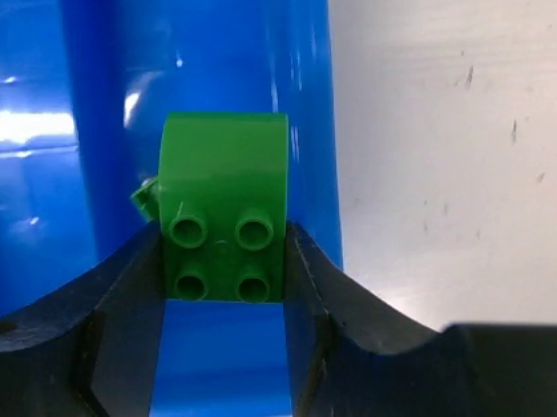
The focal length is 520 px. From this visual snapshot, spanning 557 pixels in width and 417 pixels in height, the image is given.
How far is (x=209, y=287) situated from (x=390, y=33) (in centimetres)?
17.0

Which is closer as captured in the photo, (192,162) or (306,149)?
(192,162)

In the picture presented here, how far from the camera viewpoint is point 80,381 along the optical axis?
0.07 metres

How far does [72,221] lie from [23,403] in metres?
0.21

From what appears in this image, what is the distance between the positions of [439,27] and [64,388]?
0.788 feet

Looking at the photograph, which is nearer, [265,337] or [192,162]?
[192,162]

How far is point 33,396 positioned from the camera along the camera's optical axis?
5.5 cm

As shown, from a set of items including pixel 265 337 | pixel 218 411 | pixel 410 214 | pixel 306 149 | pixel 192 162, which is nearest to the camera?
pixel 192 162

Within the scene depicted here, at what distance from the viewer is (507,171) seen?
0.893 ft

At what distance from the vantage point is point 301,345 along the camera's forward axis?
0.10 metres

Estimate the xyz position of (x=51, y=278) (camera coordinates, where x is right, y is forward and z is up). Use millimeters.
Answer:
(-114, 258, -35)

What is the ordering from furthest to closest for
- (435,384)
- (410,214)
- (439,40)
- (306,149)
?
(410,214) → (439,40) → (306,149) → (435,384)

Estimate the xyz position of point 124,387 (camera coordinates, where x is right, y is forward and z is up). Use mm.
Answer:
(-28, 94, -32)

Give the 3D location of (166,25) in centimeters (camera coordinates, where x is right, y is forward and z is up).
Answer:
(-5.2, 23.2, 8.4)

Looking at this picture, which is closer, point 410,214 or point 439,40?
point 439,40

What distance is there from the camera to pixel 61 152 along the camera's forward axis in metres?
0.24

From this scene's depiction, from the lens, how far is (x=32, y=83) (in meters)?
0.23

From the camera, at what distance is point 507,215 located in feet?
0.91

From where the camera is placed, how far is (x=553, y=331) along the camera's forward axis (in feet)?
0.12

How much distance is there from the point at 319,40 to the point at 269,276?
0.08 meters

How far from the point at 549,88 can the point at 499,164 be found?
4.4 cm

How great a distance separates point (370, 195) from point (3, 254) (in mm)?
186

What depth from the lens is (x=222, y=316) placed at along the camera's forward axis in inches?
9.85
